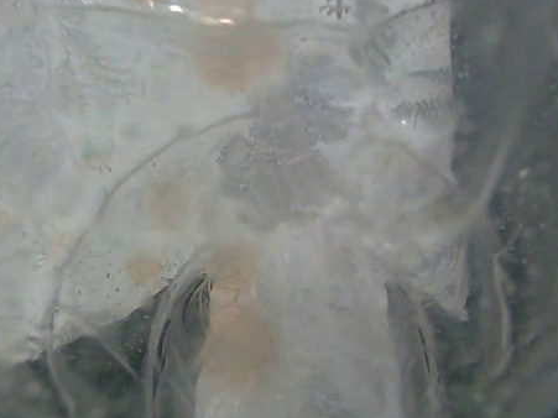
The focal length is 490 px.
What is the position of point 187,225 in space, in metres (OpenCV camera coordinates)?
(-0.044, 0.008, 0.235)

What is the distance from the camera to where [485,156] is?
0.24 metres

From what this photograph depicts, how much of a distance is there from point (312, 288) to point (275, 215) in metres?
0.04

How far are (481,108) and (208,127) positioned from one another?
135 mm

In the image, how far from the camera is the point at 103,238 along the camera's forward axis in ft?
0.77

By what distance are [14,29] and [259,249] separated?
0.536 ft

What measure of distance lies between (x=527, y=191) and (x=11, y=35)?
26.6 cm

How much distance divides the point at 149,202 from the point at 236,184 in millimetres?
43

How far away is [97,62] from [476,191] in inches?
7.75

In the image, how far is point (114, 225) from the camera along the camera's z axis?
235mm

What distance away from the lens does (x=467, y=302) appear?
0.23 metres

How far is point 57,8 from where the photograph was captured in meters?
0.25

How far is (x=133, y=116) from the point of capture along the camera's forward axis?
0.24 meters

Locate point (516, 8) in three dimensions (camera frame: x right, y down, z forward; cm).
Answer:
(11.9, -10.1, 24.0)

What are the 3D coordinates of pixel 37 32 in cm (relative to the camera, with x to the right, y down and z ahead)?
(-11.9, -8.7, 24.6)

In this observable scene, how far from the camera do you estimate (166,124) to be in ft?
0.79

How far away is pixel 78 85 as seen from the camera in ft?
0.80

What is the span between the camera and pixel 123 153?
9.38 inches
